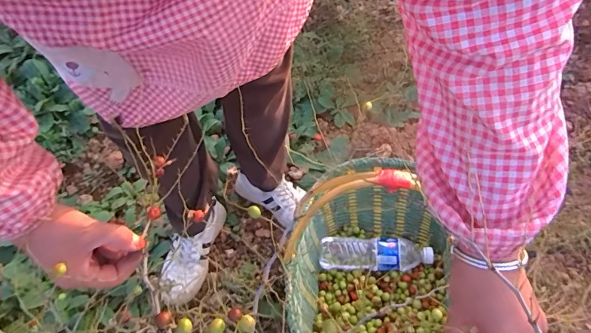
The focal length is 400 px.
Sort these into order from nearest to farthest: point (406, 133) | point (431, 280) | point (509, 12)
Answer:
point (509, 12)
point (431, 280)
point (406, 133)

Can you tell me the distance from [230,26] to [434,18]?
285 mm

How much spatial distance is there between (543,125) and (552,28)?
75 mm

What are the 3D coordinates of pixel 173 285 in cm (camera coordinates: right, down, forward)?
(-24.3, 23.7, 82.8)

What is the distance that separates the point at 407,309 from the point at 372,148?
16.77 inches

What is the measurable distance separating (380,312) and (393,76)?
71.1 centimetres

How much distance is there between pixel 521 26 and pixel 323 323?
0.672m

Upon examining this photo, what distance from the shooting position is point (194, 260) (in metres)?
0.888

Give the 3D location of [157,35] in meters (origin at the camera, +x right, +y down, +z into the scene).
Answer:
(-0.155, -0.148, 0.446)

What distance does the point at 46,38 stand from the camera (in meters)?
0.485

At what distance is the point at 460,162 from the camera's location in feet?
1.012

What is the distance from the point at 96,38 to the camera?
0.440 meters

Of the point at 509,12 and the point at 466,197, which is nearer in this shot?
the point at 509,12

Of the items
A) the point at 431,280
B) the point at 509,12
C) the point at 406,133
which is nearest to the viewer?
the point at 509,12

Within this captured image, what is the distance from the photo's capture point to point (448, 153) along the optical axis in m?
0.316

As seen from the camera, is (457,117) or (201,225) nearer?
(457,117)

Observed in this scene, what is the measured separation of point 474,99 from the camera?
0.264 metres

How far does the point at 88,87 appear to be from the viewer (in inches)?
22.01

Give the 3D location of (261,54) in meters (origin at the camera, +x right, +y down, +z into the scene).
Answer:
(-0.051, -0.175, 0.610)

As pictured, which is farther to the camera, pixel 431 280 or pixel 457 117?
pixel 431 280

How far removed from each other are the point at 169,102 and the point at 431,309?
60.4 centimetres

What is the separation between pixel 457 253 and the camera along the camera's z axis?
34.5 centimetres

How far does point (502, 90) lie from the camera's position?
25.6cm
